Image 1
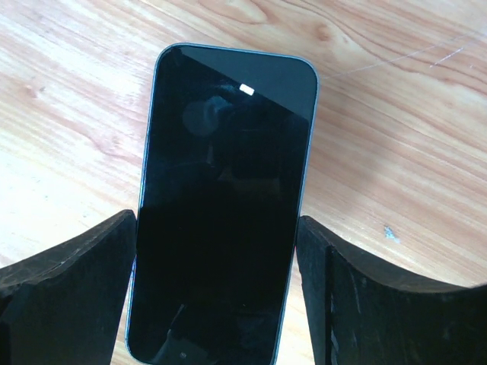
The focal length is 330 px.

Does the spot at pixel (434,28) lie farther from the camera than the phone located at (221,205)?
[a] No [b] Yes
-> [b]
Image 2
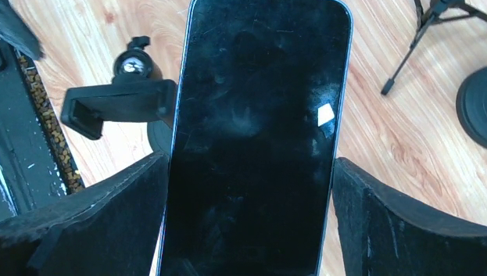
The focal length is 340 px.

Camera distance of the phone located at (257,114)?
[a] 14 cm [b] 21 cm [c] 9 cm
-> [a]
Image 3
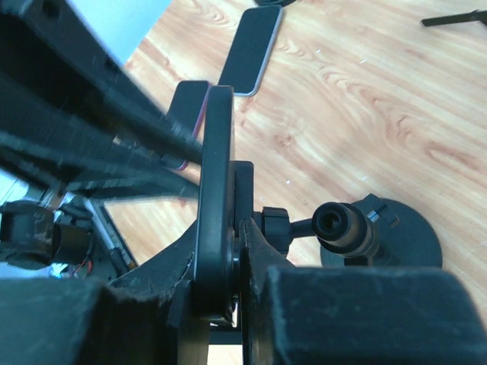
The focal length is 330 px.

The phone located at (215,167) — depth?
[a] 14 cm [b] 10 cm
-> [b]
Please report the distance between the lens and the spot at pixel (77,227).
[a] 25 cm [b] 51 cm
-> [b]
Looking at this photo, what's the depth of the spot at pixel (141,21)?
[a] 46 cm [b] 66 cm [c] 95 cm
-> [b]
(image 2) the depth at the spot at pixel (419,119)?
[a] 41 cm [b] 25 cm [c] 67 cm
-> [a]
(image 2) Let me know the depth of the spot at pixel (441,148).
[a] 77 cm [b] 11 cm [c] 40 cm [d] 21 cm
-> [c]
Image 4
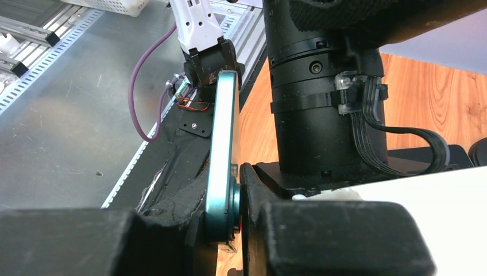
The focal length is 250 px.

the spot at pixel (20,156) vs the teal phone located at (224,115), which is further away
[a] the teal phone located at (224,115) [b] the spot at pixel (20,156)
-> [b]
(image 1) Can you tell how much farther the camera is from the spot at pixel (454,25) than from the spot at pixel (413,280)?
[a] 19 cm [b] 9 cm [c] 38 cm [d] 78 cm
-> [b]
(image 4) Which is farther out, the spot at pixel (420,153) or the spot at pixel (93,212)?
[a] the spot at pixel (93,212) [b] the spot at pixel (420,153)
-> [b]
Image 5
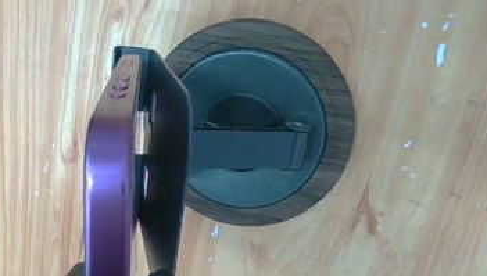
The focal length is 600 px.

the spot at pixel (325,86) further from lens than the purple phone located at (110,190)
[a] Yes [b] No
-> [a]
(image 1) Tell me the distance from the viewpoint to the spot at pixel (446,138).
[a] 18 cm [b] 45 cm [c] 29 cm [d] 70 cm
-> [a]
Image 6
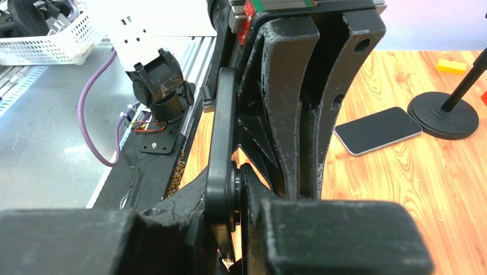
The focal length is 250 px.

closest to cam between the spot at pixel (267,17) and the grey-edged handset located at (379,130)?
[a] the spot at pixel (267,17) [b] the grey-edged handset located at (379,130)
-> [a]
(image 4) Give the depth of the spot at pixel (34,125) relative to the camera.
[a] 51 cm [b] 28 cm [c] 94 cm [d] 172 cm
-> [a]
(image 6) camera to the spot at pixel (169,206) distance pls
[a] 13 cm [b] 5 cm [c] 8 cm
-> [c]
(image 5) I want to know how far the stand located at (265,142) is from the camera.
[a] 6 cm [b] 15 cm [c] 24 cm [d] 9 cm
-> [c]
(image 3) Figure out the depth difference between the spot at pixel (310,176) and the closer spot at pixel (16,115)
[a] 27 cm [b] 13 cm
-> [a]
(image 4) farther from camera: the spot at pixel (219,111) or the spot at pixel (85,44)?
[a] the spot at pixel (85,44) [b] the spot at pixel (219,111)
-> [a]
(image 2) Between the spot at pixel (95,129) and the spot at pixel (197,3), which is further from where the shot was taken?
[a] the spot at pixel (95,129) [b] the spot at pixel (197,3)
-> [a]
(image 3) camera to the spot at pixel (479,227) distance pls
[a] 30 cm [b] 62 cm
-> [a]
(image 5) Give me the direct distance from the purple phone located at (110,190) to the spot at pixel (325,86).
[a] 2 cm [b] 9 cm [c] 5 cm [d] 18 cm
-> [d]
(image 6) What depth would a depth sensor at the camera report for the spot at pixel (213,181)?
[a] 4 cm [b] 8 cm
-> [b]
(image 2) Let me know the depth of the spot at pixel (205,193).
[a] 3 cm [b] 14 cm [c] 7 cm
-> [b]
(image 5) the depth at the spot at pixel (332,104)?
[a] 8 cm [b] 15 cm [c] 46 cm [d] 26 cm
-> [d]
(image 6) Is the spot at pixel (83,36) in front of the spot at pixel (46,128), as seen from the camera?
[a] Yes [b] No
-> [b]
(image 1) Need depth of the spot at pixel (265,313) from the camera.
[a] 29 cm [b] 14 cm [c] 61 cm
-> [b]
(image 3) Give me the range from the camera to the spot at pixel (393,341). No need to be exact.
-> 3 cm.
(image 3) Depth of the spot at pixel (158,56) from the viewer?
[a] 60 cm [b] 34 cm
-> [a]
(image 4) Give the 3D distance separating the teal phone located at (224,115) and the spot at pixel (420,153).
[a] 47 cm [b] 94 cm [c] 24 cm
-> [a]
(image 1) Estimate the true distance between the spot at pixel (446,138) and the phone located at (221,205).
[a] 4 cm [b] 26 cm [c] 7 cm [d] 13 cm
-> [d]
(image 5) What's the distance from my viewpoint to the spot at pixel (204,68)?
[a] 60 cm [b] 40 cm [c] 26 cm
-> [c]
